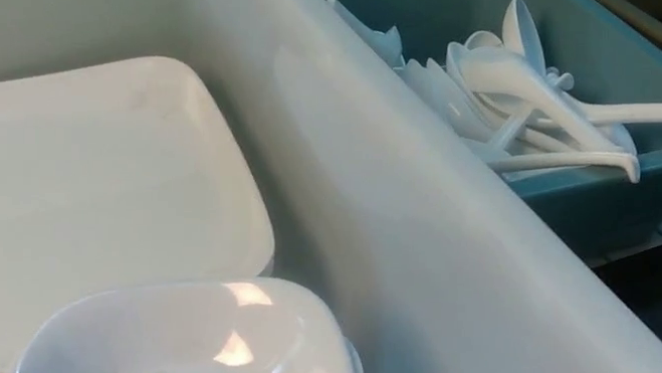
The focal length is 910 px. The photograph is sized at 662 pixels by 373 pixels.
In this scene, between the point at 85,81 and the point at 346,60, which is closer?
the point at 346,60

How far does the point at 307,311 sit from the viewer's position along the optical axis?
35.5cm

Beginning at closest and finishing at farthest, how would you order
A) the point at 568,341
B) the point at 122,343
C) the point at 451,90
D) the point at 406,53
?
1. the point at 568,341
2. the point at 122,343
3. the point at 451,90
4. the point at 406,53

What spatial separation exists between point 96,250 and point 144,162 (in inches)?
2.88

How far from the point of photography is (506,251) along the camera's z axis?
1.036 ft

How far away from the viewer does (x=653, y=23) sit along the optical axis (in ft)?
1.93

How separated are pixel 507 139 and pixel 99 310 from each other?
256mm

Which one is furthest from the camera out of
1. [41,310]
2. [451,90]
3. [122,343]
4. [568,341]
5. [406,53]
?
[406,53]

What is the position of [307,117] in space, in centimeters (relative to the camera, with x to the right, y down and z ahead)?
(-1.1, -3.5, 45.8)

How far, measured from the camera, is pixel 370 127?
1.296 ft

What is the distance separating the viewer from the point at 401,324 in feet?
1.31

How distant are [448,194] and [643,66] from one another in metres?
0.27

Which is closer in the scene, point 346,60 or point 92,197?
point 346,60

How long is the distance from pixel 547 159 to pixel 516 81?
0.09 m

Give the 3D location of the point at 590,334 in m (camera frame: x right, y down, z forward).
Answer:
(0.082, 0.047, 0.281)

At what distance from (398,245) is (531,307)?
9.5cm

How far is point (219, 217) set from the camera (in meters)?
0.48

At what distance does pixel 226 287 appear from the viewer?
373 mm

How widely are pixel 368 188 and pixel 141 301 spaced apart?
4.29 inches

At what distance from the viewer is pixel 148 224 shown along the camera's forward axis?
482 mm

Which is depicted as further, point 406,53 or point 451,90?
point 406,53

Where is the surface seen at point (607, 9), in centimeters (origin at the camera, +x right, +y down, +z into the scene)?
(19.2, -12.4, 62.3)

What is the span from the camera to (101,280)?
450 millimetres
